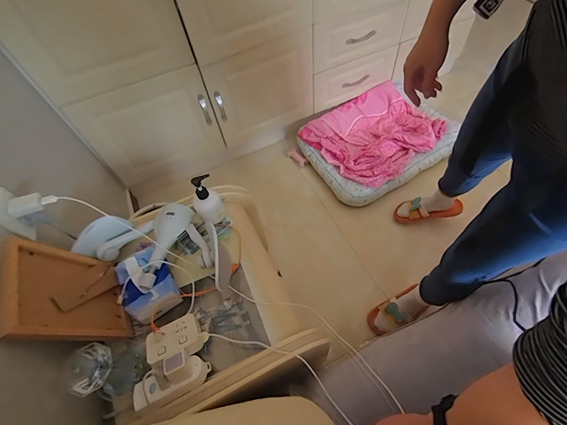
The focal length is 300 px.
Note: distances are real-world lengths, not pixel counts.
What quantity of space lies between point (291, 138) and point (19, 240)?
1.244 meters

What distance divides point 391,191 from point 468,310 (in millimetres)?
799

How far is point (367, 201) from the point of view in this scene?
51.92 inches

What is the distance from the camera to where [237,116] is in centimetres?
132.0

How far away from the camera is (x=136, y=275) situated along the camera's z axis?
2.216 ft

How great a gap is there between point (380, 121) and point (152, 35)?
51.37 inches

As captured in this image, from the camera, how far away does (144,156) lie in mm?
1280

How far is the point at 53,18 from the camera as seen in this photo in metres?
1.135

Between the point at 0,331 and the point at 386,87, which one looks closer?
the point at 0,331

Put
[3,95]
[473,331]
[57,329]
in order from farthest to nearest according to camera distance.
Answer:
1. [3,95]
2. [473,331]
3. [57,329]

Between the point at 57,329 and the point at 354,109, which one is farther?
the point at 354,109

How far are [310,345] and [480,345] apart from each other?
0.344m

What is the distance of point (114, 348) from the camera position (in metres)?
0.652

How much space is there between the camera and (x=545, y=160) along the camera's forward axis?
42.4cm

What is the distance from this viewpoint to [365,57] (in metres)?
1.394

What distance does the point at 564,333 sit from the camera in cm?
21.1

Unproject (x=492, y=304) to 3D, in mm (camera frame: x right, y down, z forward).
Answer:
(471, 207, 661)

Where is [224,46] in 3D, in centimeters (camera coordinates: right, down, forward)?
(-20.7, -58.8, 105.6)

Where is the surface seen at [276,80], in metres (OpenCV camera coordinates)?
(-0.027, -0.572, 1.287)

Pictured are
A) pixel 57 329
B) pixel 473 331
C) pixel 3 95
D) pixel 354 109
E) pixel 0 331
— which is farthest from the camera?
pixel 354 109

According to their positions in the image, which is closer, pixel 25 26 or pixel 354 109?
pixel 25 26

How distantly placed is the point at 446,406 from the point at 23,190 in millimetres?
1392

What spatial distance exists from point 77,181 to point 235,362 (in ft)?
3.345
